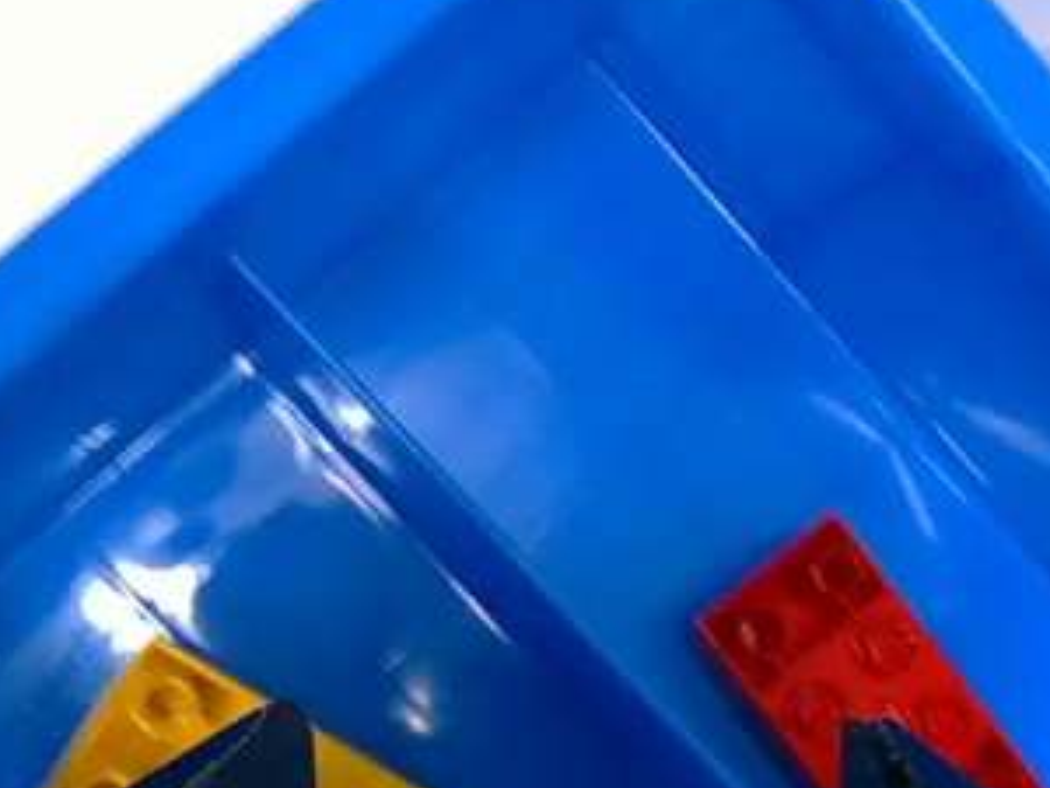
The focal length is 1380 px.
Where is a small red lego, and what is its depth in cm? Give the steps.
Location: (820, 635)
Opposite edges: (803, 761), (943, 652)
Size in pixels = √((943 − 803)² + (761 − 652)²) = 177 px
True size ≈ 3.1 cm
Depth = focal length × true size ÷ size in pixels = 1380 × 3.1 ÷ 177 = 24.2 cm
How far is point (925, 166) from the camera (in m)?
0.195
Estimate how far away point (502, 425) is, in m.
0.239
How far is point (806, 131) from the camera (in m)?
0.212
